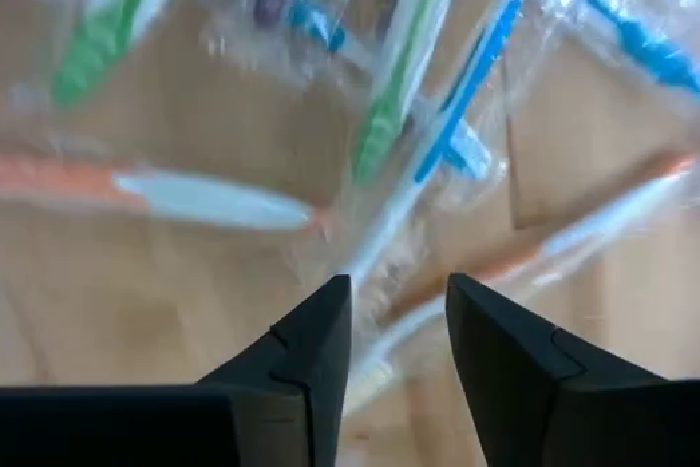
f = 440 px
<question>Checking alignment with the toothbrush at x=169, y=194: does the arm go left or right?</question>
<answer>Left.</answer>
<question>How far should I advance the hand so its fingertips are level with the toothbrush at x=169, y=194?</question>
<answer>1.4 inches along the approach axis.</answer>
